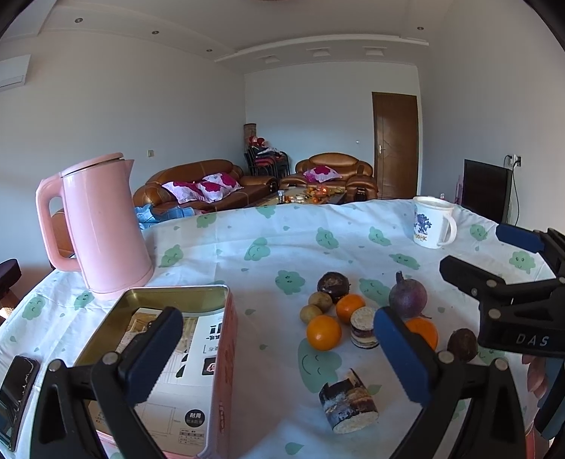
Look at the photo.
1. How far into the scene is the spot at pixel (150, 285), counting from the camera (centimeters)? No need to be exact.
34 cm
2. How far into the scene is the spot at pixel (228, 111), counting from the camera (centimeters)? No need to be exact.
388 cm
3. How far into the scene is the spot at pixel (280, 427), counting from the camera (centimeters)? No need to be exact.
13 cm
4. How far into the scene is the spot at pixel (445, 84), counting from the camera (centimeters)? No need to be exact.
219 cm
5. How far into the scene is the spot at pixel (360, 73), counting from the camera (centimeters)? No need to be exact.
344 cm
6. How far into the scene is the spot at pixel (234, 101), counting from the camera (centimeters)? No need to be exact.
400 cm
